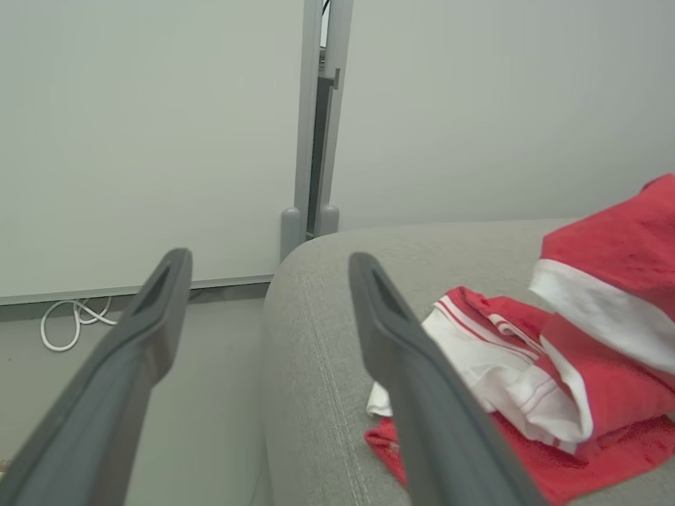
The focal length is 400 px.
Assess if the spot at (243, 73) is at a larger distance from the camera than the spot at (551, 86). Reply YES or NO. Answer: NO.
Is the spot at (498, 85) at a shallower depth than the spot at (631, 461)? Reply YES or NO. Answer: NO.
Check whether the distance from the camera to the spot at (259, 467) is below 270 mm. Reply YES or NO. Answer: NO.
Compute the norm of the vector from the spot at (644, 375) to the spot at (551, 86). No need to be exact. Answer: Around 709 mm.
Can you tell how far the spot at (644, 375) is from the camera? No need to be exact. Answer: Around 248 mm.
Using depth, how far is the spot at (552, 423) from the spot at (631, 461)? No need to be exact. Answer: Around 55 mm.
